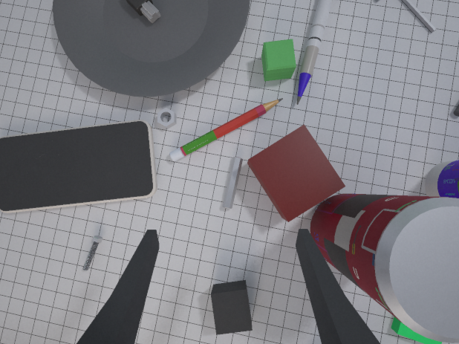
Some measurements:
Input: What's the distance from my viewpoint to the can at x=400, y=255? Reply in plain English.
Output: The distance from the camera to the can at x=400, y=255 is 4.6 inches.
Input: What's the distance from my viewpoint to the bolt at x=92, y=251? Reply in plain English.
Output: The distance from the camera to the bolt at x=92, y=251 is 9.5 inches.
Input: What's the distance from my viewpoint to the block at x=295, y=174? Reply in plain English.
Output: The distance from the camera to the block at x=295, y=174 is 8.3 inches.
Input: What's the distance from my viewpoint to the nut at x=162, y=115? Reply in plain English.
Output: The distance from the camera to the nut at x=162, y=115 is 9.7 inches.
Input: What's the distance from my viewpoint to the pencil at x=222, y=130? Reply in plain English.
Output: The distance from the camera to the pencil at x=222, y=130 is 9.4 inches.
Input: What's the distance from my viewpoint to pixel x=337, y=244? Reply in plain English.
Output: The distance from the camera to pixel x=337, y=244 is 6.7 inches.
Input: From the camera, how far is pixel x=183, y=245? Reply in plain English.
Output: Pixel x=183, y=245 appears at a camera distance of 9.6 inches.
